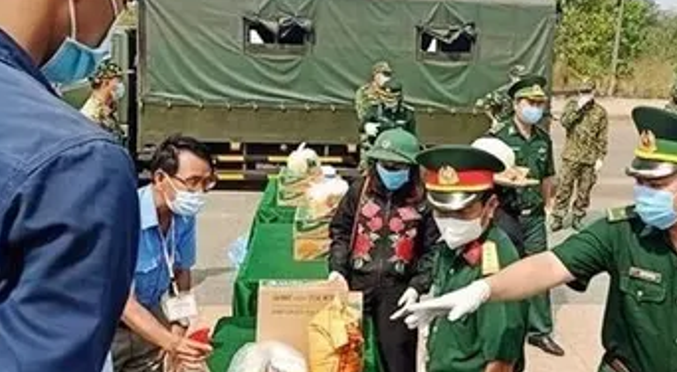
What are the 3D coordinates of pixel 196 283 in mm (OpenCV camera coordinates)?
(-955, 670, 6222)

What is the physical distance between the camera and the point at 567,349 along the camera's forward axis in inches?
191

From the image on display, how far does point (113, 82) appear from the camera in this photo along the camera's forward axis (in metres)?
5.09

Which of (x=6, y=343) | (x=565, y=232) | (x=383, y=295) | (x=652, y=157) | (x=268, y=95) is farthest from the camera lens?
(x=268, y=95)

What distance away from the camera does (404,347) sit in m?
3.21

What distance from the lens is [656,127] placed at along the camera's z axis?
215 centimetres

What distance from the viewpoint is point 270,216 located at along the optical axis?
511 centimetres

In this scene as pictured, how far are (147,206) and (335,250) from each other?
88 centimetres

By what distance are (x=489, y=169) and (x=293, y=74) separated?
26.6ft

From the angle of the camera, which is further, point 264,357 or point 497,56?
point 497,56

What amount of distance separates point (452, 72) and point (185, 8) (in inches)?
126

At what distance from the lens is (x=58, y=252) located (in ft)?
2.59

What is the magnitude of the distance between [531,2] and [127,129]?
5.00 metres

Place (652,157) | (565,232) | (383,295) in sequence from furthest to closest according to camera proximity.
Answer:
(565,232) > (383,295) > (652,157)

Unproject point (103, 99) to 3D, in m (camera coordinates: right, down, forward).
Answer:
(-1.14, -0.42, 4.53)

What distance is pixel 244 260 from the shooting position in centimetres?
408

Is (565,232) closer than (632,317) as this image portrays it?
No

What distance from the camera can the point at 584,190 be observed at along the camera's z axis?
787 centimetres

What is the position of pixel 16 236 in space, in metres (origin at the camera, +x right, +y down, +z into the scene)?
(-0.27, 0.04, 0.80)

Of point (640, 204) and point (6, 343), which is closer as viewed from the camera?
point (6, 343)

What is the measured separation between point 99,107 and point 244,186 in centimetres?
611

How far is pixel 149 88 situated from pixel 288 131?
5.31ft

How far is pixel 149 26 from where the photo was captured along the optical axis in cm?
1035
